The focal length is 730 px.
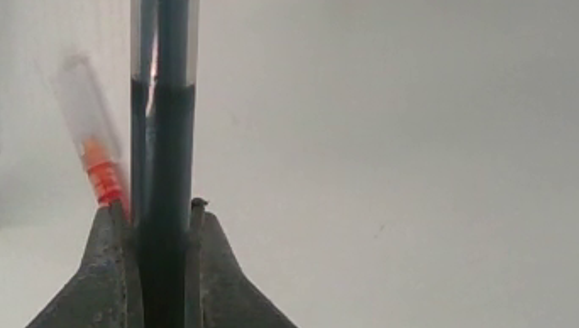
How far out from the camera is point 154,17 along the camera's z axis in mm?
101

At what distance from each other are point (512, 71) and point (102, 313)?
0.519ft

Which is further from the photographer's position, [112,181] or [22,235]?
[22,235]

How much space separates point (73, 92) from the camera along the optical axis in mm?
272

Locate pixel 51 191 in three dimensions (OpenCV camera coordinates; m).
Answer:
(-0.094, 0.011, 0.277)

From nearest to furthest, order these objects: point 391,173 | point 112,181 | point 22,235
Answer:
point 391,173 → point 112,181 → point 22,235

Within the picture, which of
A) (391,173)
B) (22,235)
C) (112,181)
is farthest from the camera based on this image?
(22,235)

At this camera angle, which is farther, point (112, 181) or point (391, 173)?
point (112, 181)

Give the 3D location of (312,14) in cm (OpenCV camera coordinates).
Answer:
(0.6, -4.8, 23.6)

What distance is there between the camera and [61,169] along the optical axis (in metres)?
0.275

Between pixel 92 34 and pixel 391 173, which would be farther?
pixel 92 34

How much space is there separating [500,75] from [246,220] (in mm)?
91

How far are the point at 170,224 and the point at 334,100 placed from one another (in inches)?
5.05

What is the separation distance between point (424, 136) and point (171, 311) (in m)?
0.146

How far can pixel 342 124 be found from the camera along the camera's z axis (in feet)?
0.765

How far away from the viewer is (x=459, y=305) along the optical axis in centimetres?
22.2

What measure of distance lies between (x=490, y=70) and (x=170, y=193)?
133 mm

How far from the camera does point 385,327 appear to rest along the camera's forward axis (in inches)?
9.06

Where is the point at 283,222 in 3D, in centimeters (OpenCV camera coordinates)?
(-0.3, 1.9, 24.1)

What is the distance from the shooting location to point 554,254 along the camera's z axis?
0.212m

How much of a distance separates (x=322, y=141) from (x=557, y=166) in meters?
0.067

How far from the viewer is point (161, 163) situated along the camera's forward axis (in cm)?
10.9

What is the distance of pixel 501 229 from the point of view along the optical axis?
21.7 centimetres
